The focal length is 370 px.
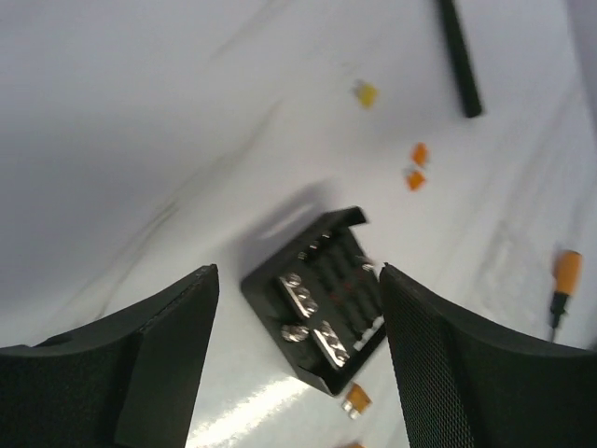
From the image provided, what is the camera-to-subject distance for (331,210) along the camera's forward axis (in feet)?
0.869

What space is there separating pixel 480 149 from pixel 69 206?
1.218 ft

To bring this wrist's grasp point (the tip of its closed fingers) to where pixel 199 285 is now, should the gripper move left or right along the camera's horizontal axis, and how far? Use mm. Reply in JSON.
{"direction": "left", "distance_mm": 28}

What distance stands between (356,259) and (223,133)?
117mm

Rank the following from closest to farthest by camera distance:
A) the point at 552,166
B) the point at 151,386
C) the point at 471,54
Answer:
the point at 151,386
the point at 471,54
the point at 552,166

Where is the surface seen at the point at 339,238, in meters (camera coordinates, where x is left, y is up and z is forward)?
(-0.026, -0.008, 0.235)

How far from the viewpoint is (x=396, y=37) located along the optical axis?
0.320m

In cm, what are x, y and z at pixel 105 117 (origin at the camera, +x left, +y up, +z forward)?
(10.1, 5.7, 18.9)

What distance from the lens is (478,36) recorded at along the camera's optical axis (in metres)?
0.397

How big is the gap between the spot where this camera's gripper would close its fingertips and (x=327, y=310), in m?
0.086

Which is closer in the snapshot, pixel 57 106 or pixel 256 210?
pixel 57 106

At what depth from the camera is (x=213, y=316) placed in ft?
0.476

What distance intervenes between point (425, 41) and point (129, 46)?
0.268m

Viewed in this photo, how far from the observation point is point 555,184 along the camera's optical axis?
0.468 meters

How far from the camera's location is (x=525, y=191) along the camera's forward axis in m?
0.424

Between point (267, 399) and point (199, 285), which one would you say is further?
point (267, 399)

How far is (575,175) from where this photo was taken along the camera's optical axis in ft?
1.659

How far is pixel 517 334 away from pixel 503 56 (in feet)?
1.485

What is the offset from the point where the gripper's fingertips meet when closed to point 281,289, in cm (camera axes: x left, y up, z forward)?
(0.4, -1.8, 5.7)

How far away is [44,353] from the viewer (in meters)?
0.059

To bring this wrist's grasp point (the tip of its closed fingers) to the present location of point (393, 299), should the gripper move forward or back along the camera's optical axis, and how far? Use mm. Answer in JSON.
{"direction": "back", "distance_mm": 21}

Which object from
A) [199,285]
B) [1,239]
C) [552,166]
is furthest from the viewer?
[552,166]

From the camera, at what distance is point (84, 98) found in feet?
0.607

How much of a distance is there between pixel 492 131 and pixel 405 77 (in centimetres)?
14.0

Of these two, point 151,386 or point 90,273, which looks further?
point 90,273

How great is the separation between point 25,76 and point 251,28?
0.441 feet

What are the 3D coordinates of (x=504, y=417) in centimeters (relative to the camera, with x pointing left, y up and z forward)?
(-3.4, -3.2, 6.0)
